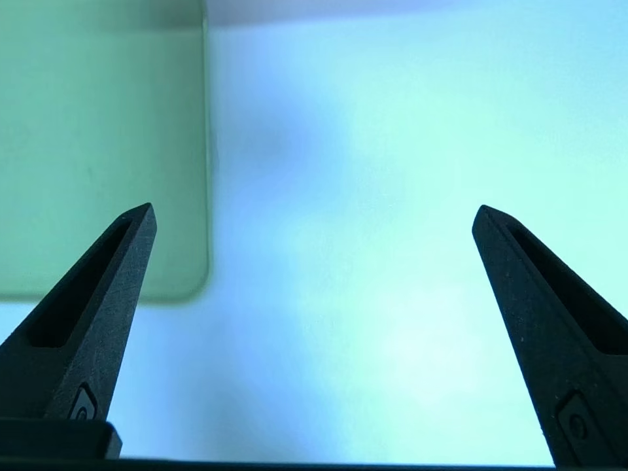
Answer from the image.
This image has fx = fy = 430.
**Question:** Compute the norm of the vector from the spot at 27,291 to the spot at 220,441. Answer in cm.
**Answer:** 21.3 cm.

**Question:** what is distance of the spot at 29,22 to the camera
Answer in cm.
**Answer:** 34.7 cm.

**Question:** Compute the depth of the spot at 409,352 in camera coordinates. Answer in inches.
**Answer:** 13.9 in.

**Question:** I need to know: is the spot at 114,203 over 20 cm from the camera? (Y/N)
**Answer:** Y.

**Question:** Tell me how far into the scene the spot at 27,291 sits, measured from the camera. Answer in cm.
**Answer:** 34.9 cm.

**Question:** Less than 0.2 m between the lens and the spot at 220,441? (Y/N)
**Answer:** N.

